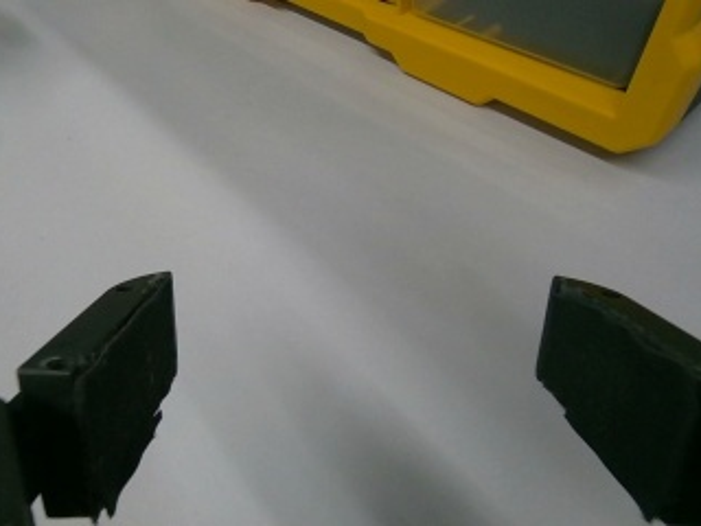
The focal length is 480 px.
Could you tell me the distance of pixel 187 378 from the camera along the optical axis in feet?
0.54

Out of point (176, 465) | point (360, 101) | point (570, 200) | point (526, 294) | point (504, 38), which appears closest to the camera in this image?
point (176, 465)

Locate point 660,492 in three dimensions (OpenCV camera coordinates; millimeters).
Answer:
(45, 33, 73)

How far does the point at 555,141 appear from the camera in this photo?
21.8 centimetres

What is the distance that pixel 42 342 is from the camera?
0.18 m

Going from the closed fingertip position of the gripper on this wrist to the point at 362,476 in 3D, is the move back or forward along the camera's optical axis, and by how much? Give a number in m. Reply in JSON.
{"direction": "forward", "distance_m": 0.029}

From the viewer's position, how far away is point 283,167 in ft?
0.74

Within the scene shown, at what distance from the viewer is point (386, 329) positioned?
0.17 metres

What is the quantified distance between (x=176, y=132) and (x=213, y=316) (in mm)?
123

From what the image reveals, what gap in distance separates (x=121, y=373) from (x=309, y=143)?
179 millimetres

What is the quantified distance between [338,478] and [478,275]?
0.286 feet

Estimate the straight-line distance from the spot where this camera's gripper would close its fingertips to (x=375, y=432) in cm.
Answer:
6.0

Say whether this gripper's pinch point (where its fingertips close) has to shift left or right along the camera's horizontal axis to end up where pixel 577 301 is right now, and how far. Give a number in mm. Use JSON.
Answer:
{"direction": "right", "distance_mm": 42}

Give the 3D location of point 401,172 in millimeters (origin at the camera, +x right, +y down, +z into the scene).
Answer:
(23, -41, 216)

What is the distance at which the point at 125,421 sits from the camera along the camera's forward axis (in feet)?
0.24

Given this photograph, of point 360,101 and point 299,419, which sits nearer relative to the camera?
point 299,419

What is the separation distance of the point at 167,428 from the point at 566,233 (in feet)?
0.53

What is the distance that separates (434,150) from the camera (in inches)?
8.74

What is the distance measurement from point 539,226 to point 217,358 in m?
0.13

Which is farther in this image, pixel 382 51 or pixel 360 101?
pixel 382 51

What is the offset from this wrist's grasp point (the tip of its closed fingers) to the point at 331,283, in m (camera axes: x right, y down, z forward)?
(-0.007, 0.001, 0.071)

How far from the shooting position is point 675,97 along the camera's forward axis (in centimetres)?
17.6

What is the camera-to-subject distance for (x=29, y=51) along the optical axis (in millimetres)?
327

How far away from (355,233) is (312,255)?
0.067 ft

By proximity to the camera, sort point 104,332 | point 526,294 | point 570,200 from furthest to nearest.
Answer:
1. point 570,200
2. point 526,294
3. point 104,332

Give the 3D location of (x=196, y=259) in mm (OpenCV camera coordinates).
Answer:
(-65, -1, 197)

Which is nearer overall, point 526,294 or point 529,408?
point 529,408
